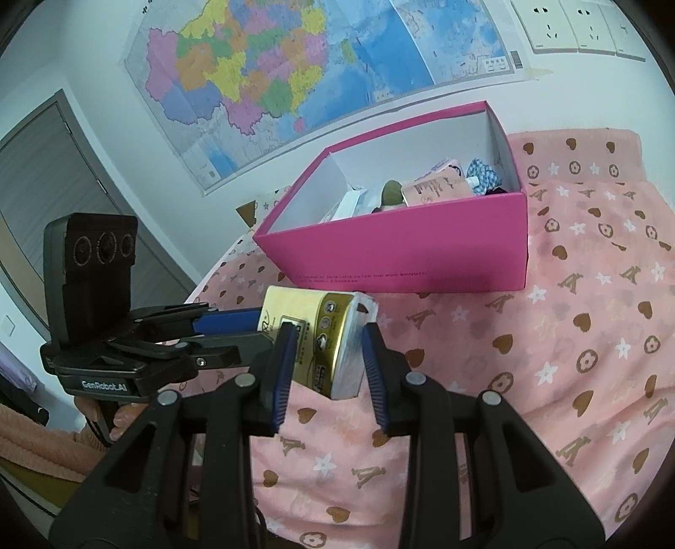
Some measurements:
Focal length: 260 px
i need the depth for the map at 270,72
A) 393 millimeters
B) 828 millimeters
A
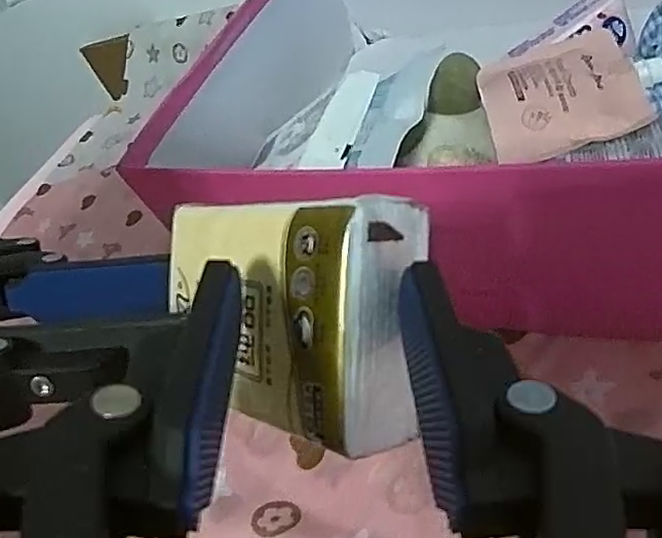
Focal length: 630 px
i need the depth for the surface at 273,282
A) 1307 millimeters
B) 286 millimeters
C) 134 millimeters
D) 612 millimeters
C
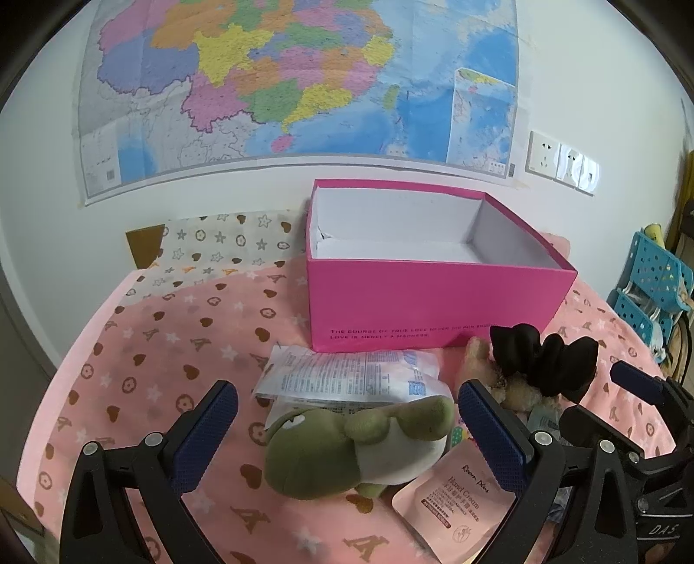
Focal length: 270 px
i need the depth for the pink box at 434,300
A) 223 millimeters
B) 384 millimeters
A
